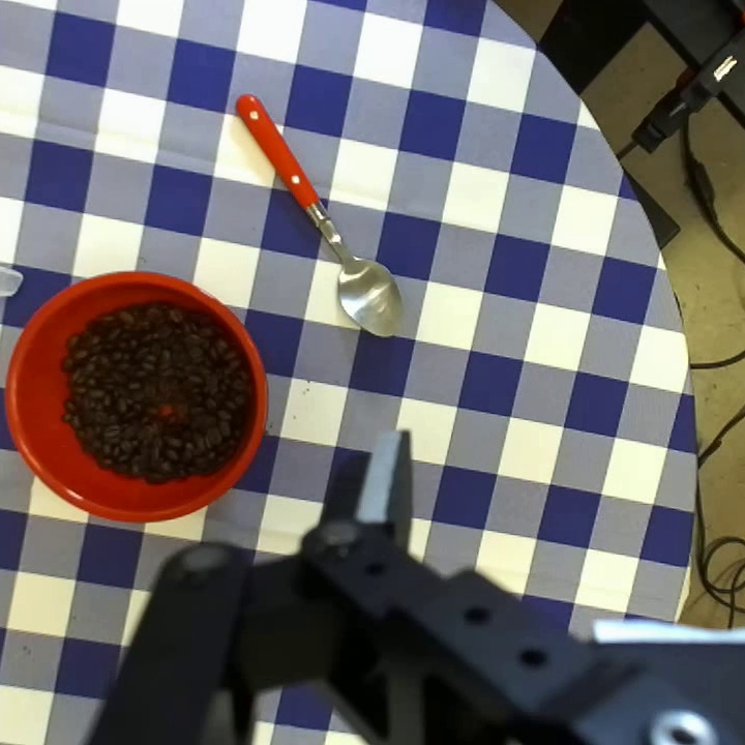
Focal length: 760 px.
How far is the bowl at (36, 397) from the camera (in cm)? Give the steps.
Actual size ≈ 16.1 cm
Edge pixels: (136, 271), (136, 523)
Size in pixels = 523 − 271 = 252 px
Distance from the camera = focal length × actual size ÷ size in pixels = 760 × 16.1 ÷ 252 = 48.6 cm
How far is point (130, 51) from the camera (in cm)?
51.5
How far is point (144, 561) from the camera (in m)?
0.548
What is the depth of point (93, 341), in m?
0.505
